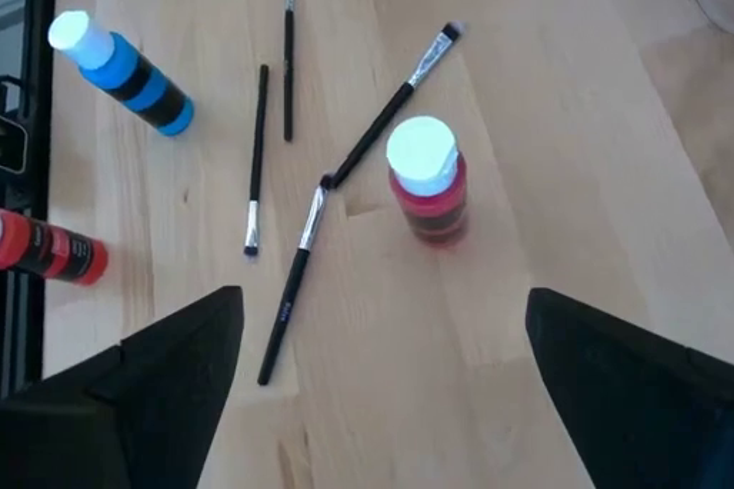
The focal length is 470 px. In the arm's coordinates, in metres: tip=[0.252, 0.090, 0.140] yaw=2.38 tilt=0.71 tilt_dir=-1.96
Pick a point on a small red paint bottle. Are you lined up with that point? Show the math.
Small red paint bottle: pixel (3, 239)
Spot straight below the gripper: (450, 343)
Gap right in the picture ≈ -0.235 m
Gap up in the picture ≈ 0.054 m
Picture right, in the arm's axes = (cos(yaw), sin(yaw)) = (cos(2.38), sin(2.38)) = (-0.724, 0.690)
Picture up, in the arm's axes = (-sin(yaw), cos(yaw)) = (-0.690, -0.724)
Move = gap right × picture right + gap up × picture up = -0.235 × (-0.724, 0.690) + 0.054 × (-0.690, -0.724) = (0.133, -0.201) m
New position = tip + move = (0.252, 0.090) + (0.133, -0.201) = (0.385, -0.111) m
Distance to move = √(0.133² + (-0.201)²) = 0.241 m
Lined up (within 0.02 m)? 0.241 ≥ 0.02, so no
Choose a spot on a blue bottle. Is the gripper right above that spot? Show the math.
Blue bottle: pixel (112, 62)
Spot straight below the gripper: (450, 343)
Gap right in the picture ≈ -0.179 m
Gap up in the picture ≈ 0.158 m
Picture right, in the arm's axes = (cos(yaw), sin(yaw)) = (cos(2.38), sin(2.38)) = (-0.724, 0.690)
Picture up, in the arm's axes = (-sin(yaw), cos(yaw)) = (-0.690, -0.724)
Move = gap right × picture right + gap up × picture up = -0.179 × (-0.724, 0.690) + 0.158 × (-0.690, -0.724) = (0.021, -0.238) m
New position = tip + move = (0.252, 0.090) + (0.021, -0.238) = (0.273, -0.148) m
Distance to move = √(0.021² + (-0.238)²) = 0.239 m
Lined up (within 0.02 m)? 0.239 ≥ 0.02, so no
